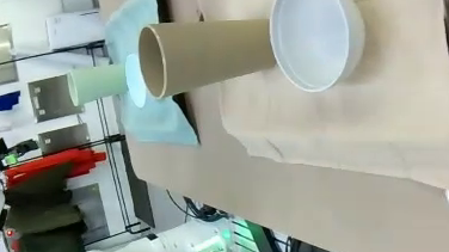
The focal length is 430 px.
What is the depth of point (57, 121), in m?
4.163
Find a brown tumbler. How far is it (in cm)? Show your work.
Position in the image: (209, 53)
Edge pixels: (199, 21), (211, 83)
Apparent span = √((211 - 199)² + (83 - 21)²) = 63 px
Real span ≈ 7.4 cm
Distance from the camera = focal length · real span / apparent span = 430 · 7.4 / 63 = 50.5 cm
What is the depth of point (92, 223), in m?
4.543
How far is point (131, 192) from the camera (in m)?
4.655
